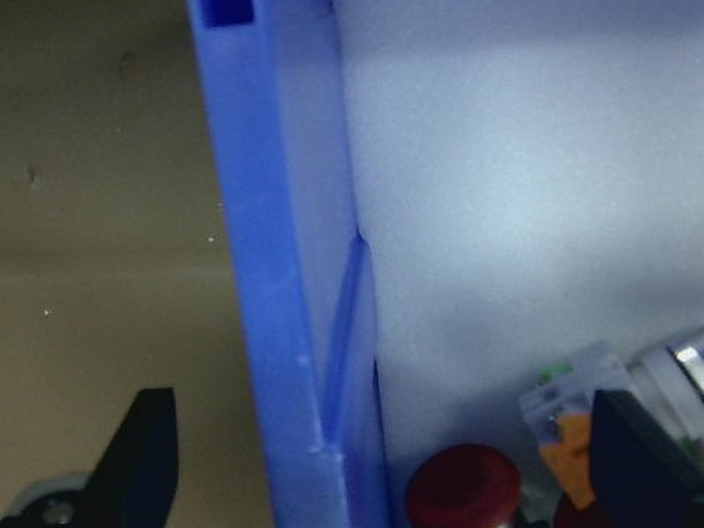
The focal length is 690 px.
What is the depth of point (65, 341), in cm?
27.8
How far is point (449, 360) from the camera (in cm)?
23.2
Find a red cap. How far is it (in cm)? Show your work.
Position in the image: (463, 492)
Endpoints: (410, 520), (516, 467)
Size in the image = sqrt((516 - 410)^2 + (520 - 467)^2) = 119 px
Real size: about 3.8 cm
Distance from the camera = focal length * real size / size in the image = 690 * 3.8 / 119 = 22.0 cm
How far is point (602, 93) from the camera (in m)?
0.21
